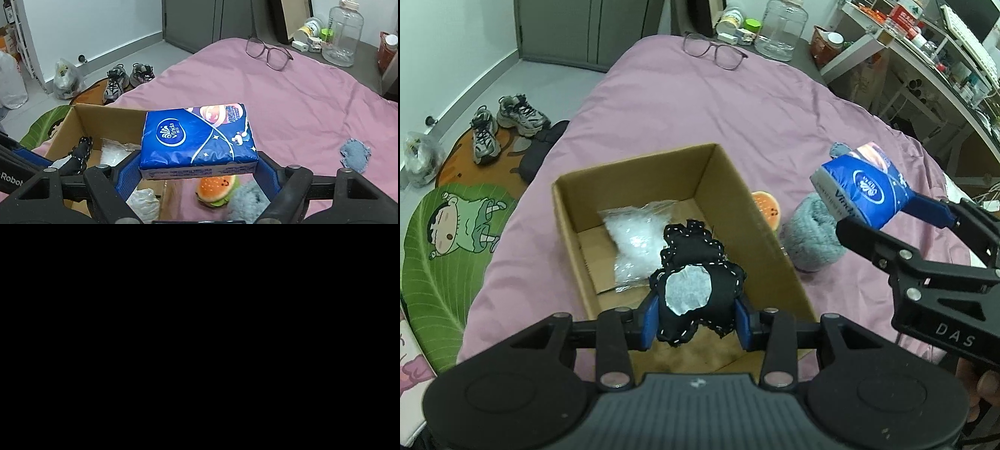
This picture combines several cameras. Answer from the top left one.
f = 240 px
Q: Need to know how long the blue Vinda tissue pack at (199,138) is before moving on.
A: Roughly 6.3 cm at its longest.
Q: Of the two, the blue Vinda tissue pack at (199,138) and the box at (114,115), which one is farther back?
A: I think the box.
